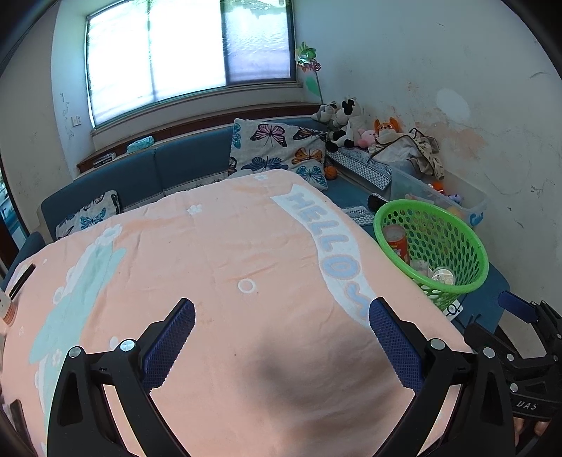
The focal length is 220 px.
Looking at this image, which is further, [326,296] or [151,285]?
[151,285]

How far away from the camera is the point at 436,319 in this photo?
227mm

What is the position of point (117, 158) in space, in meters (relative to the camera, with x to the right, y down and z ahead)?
(-1.106, -0.551, 1.084)

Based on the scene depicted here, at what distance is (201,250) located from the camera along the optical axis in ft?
1.198

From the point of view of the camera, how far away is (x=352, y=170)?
45.18 inches

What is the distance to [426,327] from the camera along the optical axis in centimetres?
22.1

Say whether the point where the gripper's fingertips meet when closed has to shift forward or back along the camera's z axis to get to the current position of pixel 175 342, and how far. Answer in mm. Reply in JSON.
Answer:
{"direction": "back", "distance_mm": 48}

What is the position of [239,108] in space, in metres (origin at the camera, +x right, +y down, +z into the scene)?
(-0.351, -1.115, 1.572)

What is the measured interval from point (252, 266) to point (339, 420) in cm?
24.8

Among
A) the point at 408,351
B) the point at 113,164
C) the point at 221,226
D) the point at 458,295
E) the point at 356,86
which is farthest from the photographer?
the point at 356,86

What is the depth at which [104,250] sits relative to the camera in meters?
0.376

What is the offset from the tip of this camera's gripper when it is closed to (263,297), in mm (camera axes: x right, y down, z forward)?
(-22, 43, 154)

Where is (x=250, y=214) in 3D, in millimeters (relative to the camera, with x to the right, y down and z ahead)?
(-61, -52, 448)

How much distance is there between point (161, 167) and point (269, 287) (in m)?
1.166

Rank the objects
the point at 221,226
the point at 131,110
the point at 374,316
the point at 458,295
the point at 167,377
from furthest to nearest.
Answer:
1. the point at 131,110
2. the point at 221,226
3. the point at 458,295
4. the point at 167,377
5. the point at 374,316

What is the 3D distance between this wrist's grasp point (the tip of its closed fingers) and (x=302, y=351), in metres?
0.131

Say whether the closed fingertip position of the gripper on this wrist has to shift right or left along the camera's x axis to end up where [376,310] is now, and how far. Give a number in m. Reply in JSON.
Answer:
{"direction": "right", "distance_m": 0.050}

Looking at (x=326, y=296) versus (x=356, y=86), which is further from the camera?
(x=356, y=86)

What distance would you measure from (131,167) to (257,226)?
112.4 centimetres

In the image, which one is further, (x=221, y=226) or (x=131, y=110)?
(x=131, y=110)

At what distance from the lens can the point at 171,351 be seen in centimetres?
7.8

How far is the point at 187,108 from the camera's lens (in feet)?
4.905

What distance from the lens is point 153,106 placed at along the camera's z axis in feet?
4.476

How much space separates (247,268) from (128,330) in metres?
0.211

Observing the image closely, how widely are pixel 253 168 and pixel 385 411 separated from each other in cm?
119.0

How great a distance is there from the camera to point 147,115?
4.528 ft

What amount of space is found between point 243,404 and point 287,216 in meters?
0.345
